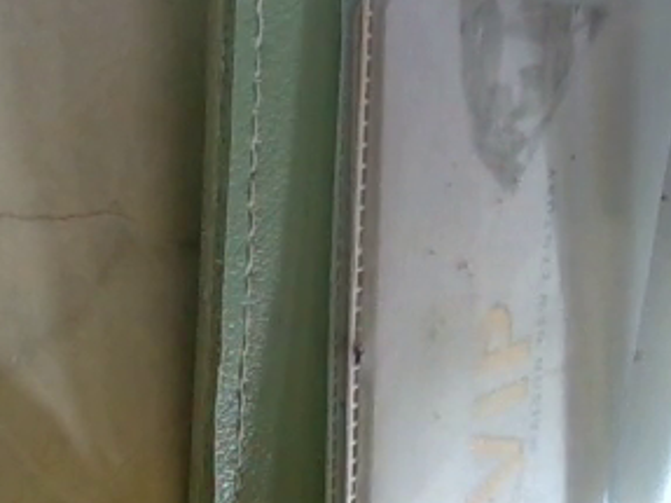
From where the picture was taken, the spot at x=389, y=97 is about 9.3 centimeters away.
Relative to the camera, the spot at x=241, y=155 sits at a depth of 8.6 centimeters.
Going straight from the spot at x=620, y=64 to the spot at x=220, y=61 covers 6.4 centimeters.
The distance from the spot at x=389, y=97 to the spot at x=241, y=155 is 1.7 centimeters.
